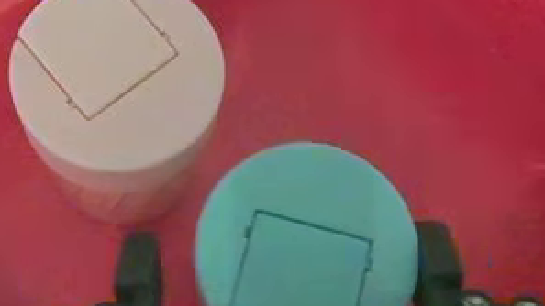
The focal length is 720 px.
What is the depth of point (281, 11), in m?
0.268
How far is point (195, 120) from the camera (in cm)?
16.6
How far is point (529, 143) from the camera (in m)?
0.266
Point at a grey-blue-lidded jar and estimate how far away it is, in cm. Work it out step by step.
Location: (303, 231)
Endpoints: (195, 255), (417, 255)
Apparent span = 417 - 195 = 222 px
Real span ≈ 5.1 cm
Distance = focal length × real span / apparent span = 720 × 5.1 / 222 = 16.5 cm
